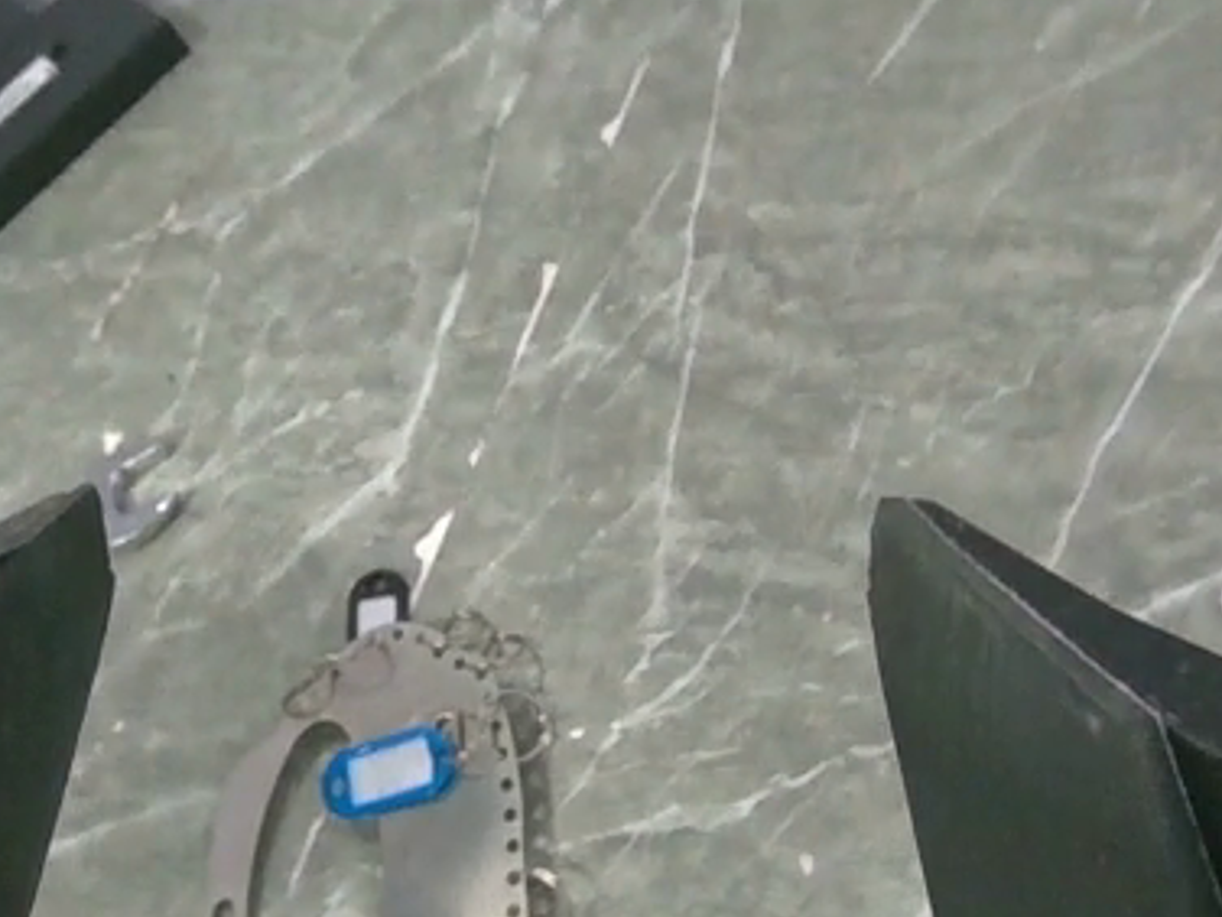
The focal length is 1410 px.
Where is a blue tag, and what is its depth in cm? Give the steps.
Pixel: (391, 772)
Edges: (322, 793), (457, 754)
Size in pixels = √((457 − 322)² + (793 − 754)²) = 141 px
True size ≈ 4.8 cm
Distance from the camera = focal length × true size ÷ size in pixels = 1410 × 4.8 ÷ 141 = 48.0 cm
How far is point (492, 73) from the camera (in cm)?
64.8
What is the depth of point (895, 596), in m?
0.135
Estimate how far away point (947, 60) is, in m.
0.546
